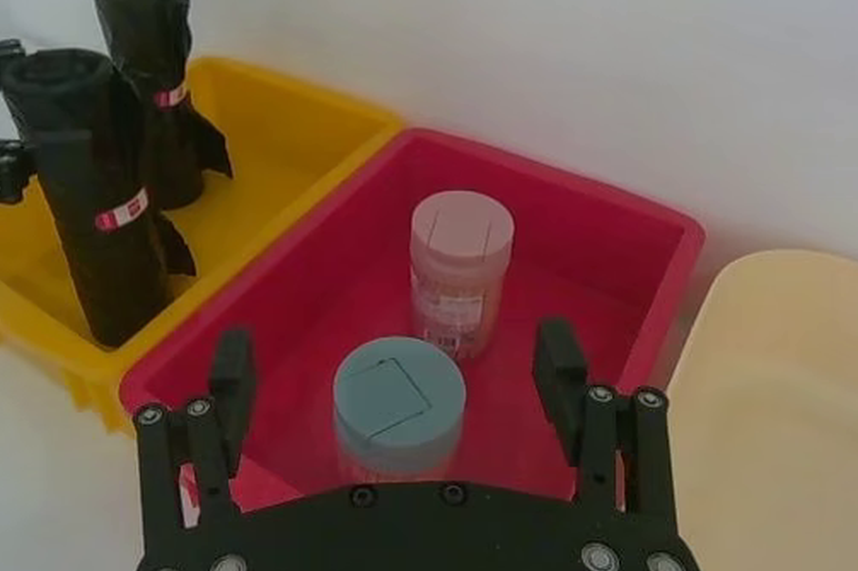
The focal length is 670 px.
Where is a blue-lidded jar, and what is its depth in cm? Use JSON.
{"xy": [400, 408], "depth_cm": 24.3}
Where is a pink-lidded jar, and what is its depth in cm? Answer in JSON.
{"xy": [463, 254], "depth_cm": 31.0}
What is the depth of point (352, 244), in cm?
38.4
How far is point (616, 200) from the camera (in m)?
0.362
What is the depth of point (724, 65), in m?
0.314
